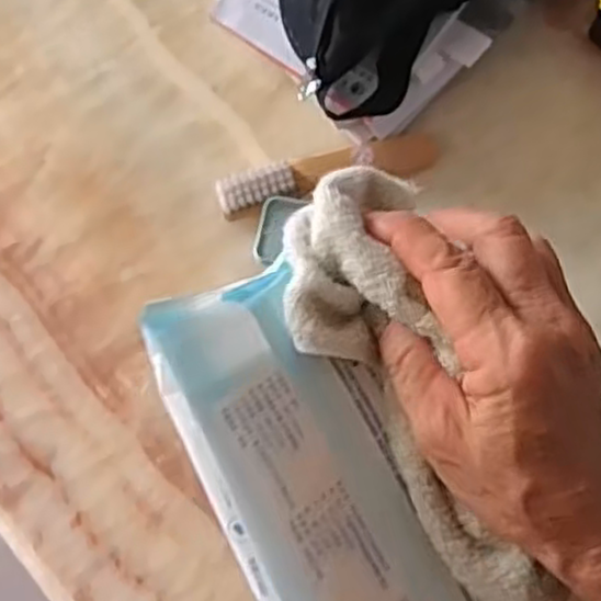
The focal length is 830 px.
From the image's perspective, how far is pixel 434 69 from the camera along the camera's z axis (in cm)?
76.0

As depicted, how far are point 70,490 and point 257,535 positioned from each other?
1.596 feet

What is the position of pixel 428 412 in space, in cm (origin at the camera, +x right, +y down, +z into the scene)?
(4.4, 4.0, 29.3)

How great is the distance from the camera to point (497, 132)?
772mm

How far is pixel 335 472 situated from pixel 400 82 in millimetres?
500

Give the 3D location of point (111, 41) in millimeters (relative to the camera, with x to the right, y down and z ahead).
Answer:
(-186, -253, 814)

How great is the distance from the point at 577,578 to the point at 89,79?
0.678 meters

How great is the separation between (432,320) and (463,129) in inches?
20.61

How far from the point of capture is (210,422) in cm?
28.7

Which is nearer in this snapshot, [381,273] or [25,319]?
[381,273]

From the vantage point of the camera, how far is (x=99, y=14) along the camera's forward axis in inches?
32.20

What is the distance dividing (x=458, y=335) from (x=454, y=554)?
86mm

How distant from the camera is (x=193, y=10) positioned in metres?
0.819

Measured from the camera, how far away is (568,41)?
794 millimetres

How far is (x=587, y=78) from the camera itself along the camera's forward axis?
0.788 meters

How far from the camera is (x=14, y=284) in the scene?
0.768 m

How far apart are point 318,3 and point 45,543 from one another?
521mm

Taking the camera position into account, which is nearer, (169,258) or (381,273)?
(381,273)

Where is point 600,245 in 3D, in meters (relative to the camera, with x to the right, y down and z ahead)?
(0.268, -0.049, 0.761)

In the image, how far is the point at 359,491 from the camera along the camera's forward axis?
12.26 inches

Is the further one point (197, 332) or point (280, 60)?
point (280, 60)
